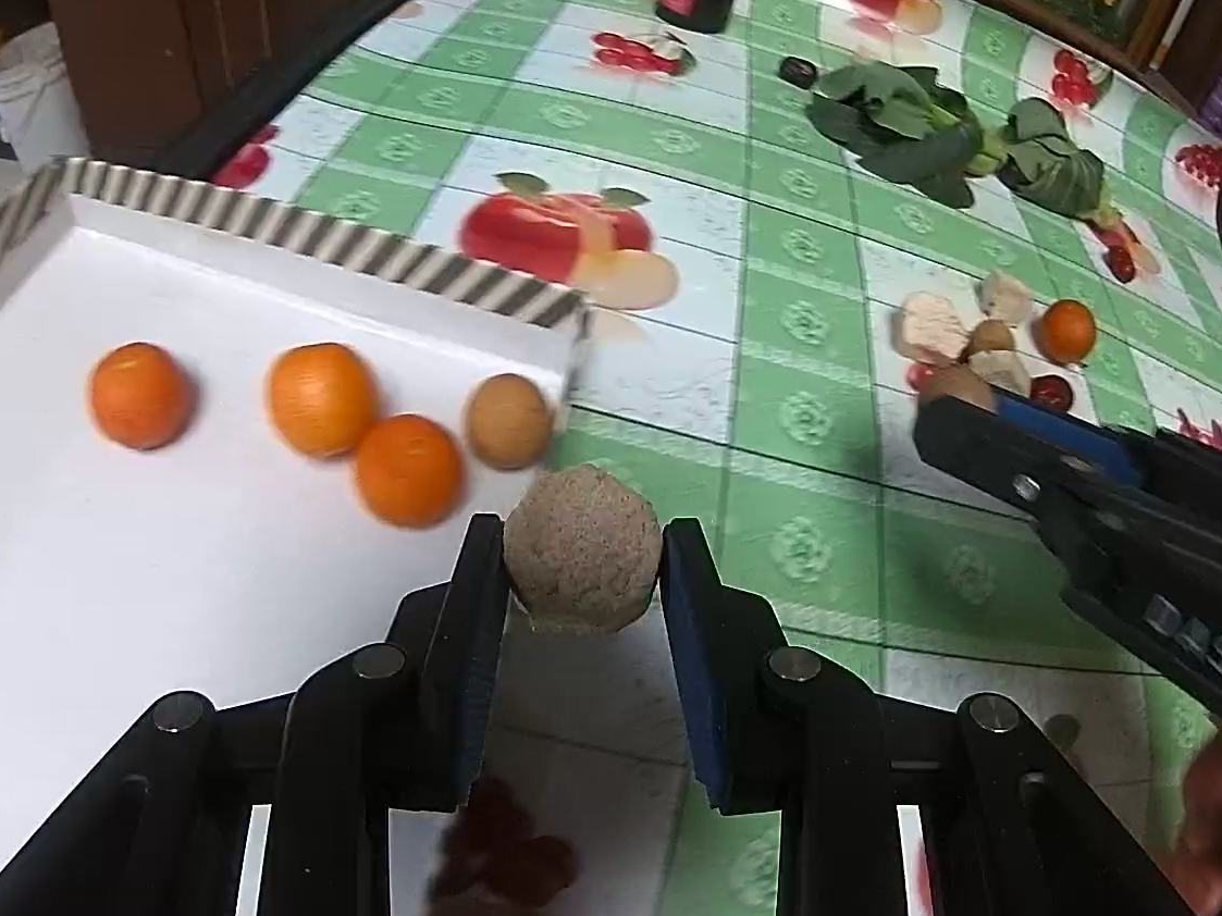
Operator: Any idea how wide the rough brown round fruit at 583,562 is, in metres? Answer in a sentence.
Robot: The real-world width of the rough brown round fruit at 583,562 is close to 0.027 m.
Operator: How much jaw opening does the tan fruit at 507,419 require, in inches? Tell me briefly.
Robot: The width of the tan fruit at 507,419 is 1.0 in.
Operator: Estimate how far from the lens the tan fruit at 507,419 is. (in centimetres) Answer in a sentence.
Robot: In this image, the depth of the tan fruit at 507,419 is roughly 18.8 cm.
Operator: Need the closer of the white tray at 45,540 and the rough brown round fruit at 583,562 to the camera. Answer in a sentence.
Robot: Measured from the camera, the closer of the white tray at 45,540 and the rough brown round fruit at 583,562 is the rough brown round fruit.
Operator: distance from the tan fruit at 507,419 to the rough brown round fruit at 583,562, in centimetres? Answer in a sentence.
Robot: The tan fruit at 507,419 and the rough brown round fruit at 583,562 sit about 8.4 cm from each other.
